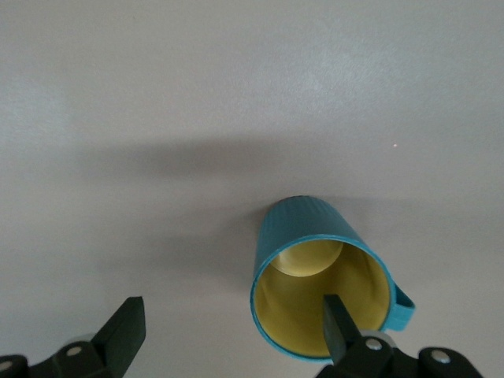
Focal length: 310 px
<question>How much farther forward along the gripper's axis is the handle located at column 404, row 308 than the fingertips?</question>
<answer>1.8 cm.</answer>
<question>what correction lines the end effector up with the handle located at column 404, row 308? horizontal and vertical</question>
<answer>10.3 cm right, then 1.5 cm down.</answer>
